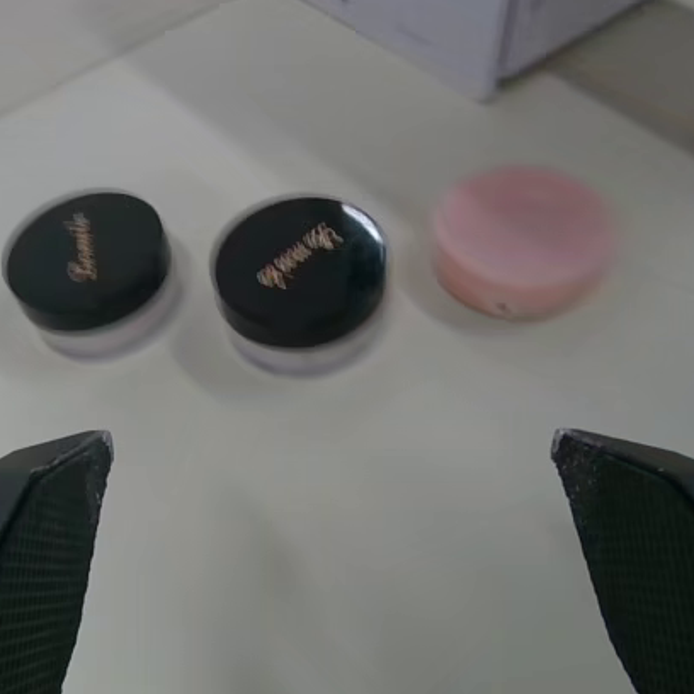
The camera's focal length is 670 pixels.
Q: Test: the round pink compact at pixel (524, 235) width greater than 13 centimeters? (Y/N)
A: N.
